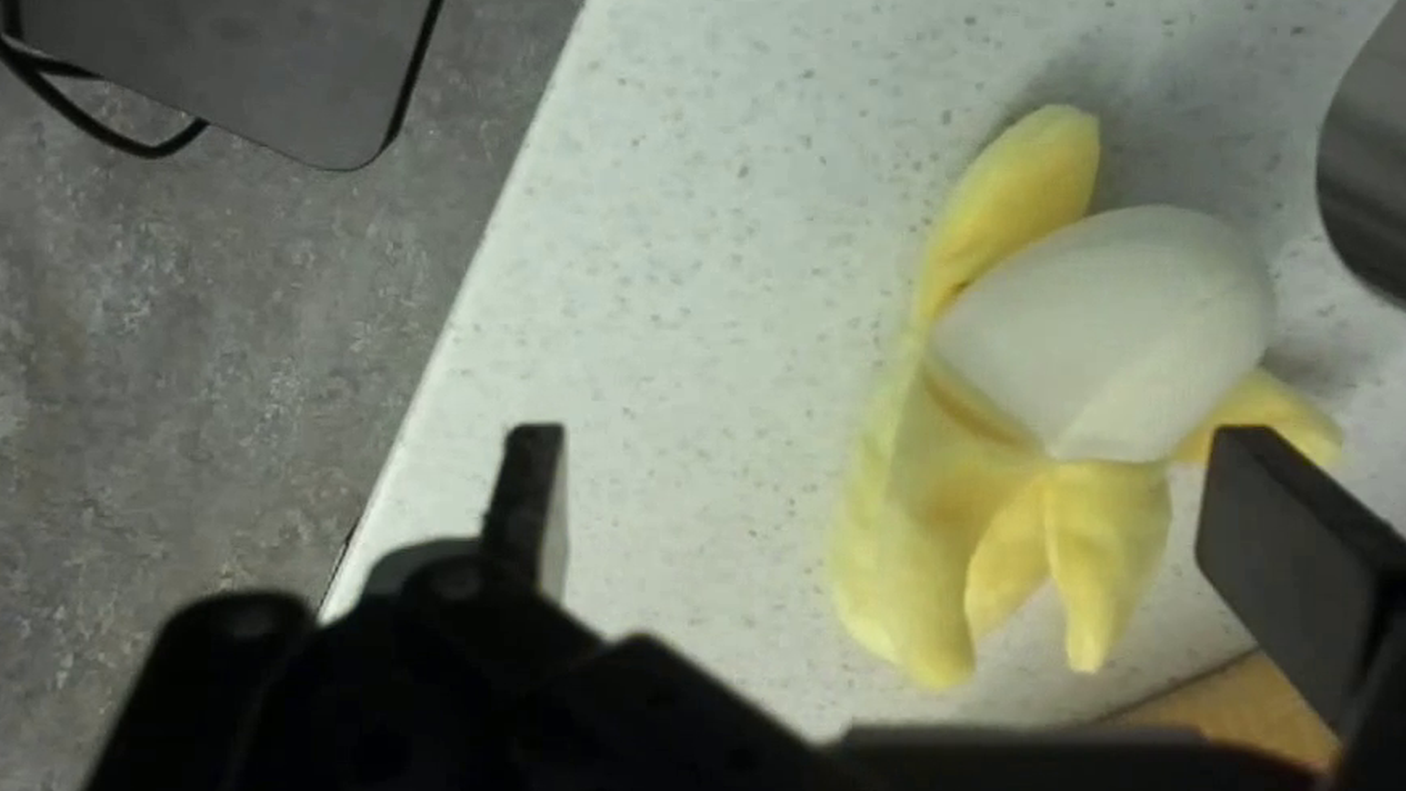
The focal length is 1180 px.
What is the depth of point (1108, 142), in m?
0.26
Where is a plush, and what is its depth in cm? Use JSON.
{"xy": [1092, 316], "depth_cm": 22.4}
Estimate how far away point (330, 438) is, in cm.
141.1
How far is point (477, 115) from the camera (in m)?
1.21
